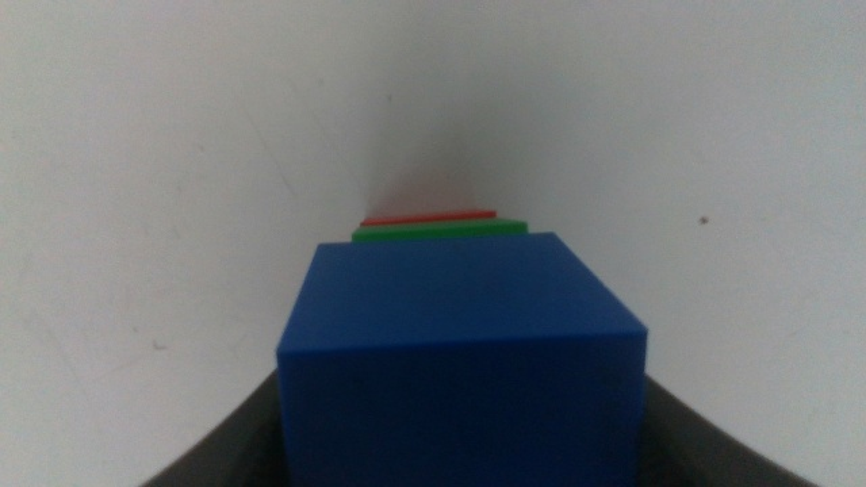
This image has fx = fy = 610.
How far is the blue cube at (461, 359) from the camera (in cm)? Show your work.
Actual size ≈ 5.8 cm
Edges: (278, 359), (644, 359)
Size in pixels = 644 − 278 = 366 px
Distance from the camera = focal length × actual size / size in pixels = 610 × 5.8 / 366 = 9.7 cm
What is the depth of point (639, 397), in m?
0.095
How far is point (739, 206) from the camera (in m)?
0.279
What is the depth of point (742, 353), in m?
0.283
